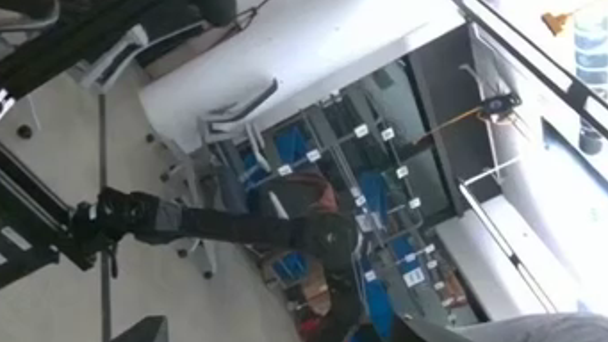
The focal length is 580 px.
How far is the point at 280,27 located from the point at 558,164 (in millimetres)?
2500

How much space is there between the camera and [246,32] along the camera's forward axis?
5227 millimetres

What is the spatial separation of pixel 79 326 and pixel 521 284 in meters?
3.857

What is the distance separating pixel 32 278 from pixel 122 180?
1678mm

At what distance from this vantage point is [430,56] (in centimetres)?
517.4

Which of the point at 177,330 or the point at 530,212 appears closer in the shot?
the point at 177,330

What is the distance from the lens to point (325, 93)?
5.291m

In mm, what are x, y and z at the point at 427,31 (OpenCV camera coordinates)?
(1004, -1155, 5156)

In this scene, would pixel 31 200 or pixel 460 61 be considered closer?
pixel 31 200

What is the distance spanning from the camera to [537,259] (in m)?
5.040

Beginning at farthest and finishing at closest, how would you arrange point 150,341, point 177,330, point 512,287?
point 512,287 > point 177,330 > point 150,341

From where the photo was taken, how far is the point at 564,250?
4885mm

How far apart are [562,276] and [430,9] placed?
2.469m

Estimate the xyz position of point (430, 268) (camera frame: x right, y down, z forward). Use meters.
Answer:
(1.102, 0.870, 5.220)

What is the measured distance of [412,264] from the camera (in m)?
5.250

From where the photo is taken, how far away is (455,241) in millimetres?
5177

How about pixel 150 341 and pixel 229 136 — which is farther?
pixel 229 136

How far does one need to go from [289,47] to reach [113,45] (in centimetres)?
459.6

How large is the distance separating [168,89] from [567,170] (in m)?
3.395

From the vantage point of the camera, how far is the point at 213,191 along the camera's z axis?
527.7cm

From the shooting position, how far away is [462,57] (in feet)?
16.941

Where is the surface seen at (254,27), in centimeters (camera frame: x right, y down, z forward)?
(-45.8, -124.4, 520.9)

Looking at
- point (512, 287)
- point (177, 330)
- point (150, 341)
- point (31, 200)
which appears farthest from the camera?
point (512, 287)
